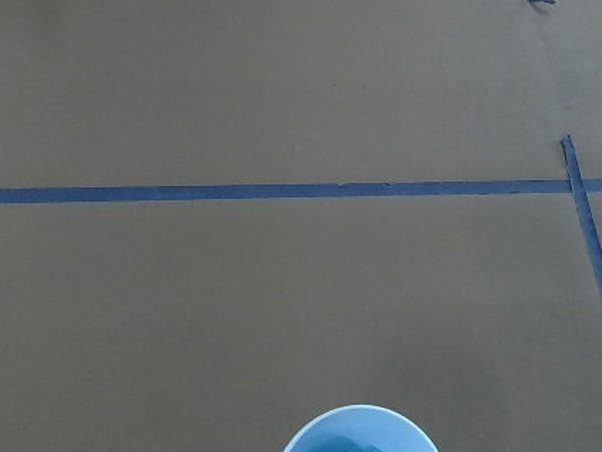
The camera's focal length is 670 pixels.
### how far away is the spot at (371, 129) from the camera in this shot
In cm, please. Reply in plain English.
Depth: 45.0 centimeters.

### What's the as-the-crow-flies distance from the spot at (371, 129) to the spot at (495, 219) (cm)? Reply in plain English.
Approximately 10.3 centimeters.

### the depth at the spot at (556, 439) (cm)? Reply in plain English.
The spot at (556, 439) sits about 37.5 centimeters away.

### How much distance separates the camera from the spot at (495, 219) (cm)? Reply in plain English.
Roughly 43.0 centimeters from the viewpoint.

### Distance of the spot at (2, 106) from the lens (cm)? Reply in plain English.
Roughly 43.3 centimeters.

### Would the spot at (205, 346) be more than 50 centimeters from the camera in this shot?
No.

